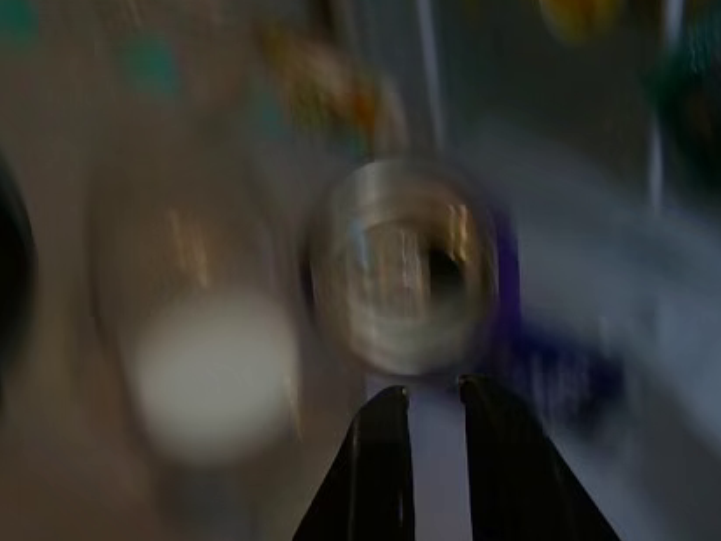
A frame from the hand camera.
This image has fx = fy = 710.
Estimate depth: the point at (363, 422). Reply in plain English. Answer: From the viewpoint of this photo, the point at (363, 422) is 3.7 inches away.
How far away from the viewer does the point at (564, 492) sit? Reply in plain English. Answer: From the lens, the point at (564, 492) is about 3.1 inches away.
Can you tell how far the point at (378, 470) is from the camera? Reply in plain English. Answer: Measured from the camera, the point at (378, 470) is 3.3 inches away.
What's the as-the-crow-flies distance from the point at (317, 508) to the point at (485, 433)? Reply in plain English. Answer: From the point at (317, 508) to the point at (485, 433) it is 0.9 inches.
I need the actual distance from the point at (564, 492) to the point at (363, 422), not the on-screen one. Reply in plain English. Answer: The segment joining the point at (564, 492) and the point at (363, 422) has a length of 1.1 inches.
